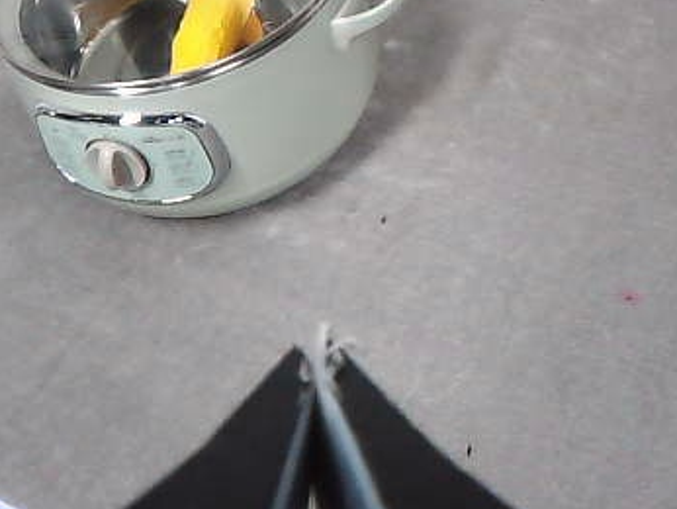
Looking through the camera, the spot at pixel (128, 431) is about 0.515 m away.
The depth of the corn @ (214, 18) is 0.583 m.
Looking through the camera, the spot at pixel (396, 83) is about 0.638 m away.
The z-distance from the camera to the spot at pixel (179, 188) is 0.534 m.
